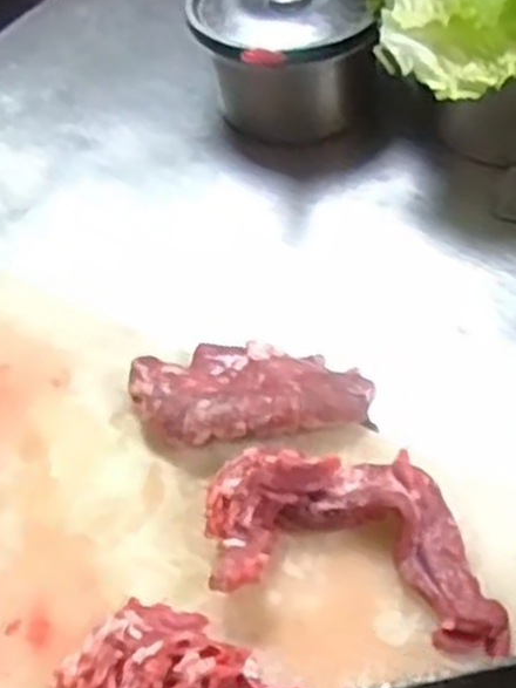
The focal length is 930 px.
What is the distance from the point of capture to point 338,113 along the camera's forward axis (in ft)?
2.312

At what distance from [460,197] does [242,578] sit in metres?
0.342

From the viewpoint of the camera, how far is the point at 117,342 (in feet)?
2.050

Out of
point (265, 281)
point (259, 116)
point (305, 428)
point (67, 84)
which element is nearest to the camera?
point (305, 428)

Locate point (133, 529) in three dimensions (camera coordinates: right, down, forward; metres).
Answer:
(-0.065, 0.099, 0.524)

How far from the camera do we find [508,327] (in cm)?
59.0

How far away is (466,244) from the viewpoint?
643mm

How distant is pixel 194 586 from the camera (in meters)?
0.499

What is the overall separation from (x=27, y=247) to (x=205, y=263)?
0.416 ft

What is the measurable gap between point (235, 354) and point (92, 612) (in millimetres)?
166

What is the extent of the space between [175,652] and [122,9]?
0.637 m

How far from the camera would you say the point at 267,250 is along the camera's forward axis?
673 millimetres

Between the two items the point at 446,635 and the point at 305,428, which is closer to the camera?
the point at 446,635

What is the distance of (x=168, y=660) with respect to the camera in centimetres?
45.4

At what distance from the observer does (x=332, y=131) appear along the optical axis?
0.719 m

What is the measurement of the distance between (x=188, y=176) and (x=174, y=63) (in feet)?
0.551

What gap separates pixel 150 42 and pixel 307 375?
46.0 centimetres

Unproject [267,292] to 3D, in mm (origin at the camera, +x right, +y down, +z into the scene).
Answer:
(8, -36, 646)

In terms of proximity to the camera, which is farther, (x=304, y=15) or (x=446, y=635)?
(x=304, y=15)

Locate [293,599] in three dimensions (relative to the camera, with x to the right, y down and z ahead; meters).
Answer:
(0.020, 0.131, 0.489)

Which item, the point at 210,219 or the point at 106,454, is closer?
the point at 106,454

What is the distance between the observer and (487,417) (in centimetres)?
54.6

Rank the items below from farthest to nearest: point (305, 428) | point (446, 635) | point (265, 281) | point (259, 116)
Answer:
point (259, 116) → point (265, 281) → point (305, 428) → point (446, 635)
